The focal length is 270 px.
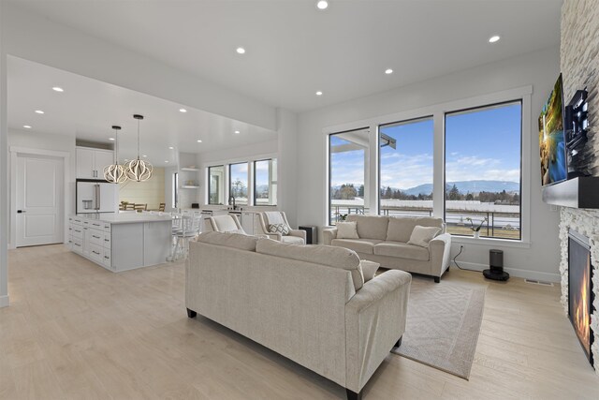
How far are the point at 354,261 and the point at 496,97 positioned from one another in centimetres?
435

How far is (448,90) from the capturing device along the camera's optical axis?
4812 millimetres

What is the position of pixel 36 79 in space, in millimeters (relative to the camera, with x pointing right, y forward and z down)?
(-3545, 3686, -1630)

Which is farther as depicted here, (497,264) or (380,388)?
(497,264)

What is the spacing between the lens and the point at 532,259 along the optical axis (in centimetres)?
409

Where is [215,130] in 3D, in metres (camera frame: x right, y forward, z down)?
(-2.01, 6.54, -1.66)

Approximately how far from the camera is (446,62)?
4.37m

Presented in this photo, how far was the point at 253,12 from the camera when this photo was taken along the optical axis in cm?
316

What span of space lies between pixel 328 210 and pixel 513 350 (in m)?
4.53

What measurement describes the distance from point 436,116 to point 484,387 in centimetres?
436

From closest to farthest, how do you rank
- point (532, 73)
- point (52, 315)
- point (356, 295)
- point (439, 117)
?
point (356, 295)
point (52, 315)
point (532, 73)
point (439, 117)

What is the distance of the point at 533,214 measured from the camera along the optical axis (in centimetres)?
407

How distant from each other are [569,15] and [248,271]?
393cm

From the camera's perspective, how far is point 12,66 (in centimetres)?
331

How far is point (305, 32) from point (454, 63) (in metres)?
2.57

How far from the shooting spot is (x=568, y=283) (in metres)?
2.82

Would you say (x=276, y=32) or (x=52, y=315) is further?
(x=276, y=32)

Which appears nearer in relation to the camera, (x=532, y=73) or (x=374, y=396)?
(x=374, y=396)

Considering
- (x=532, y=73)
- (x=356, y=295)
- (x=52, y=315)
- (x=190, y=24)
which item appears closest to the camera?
(x=356, y=295)

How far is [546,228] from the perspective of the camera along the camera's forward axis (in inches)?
157

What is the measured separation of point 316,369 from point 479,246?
4022 millimetres

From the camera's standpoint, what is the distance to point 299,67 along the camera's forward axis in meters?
4.52

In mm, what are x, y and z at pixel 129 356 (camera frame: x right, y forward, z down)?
(-1313, 2109, 1208)
